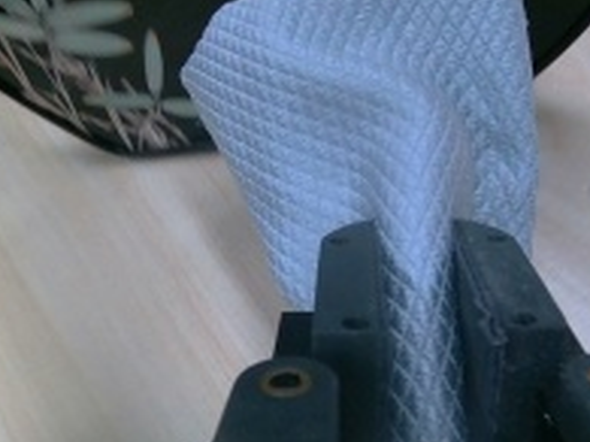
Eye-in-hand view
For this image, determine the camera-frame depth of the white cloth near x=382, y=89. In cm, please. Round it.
The distance between the lens and the white cloth near x=382, y=89 is 10 cm.

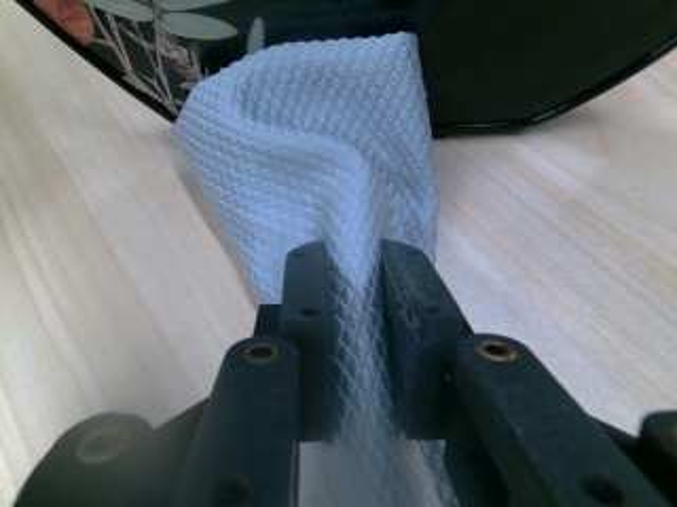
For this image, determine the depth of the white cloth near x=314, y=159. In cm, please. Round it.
The distance between the lens and the white cloth near x=314, y=159 is 10 cm.

